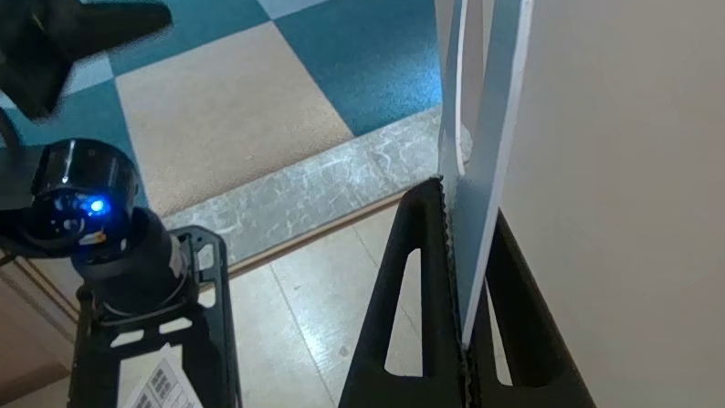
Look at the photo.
Along the optical axis, the point at [278, 29] is offset behind the point at [566, 118] by 1.24 m.
Measured from the camera, the point at [227, 213] is 1.39 m away.
The depth at the point at [601, 59] is 0.59 m.
From the point at [384, 210] to the point at [601, 59] it is 0.79 m.
Of the point at [384, 210] and the point at [177, 239], nearest the camera position is the point at [177, 239].
From the lens, the point at [160, 140] is about 1.65 m away.
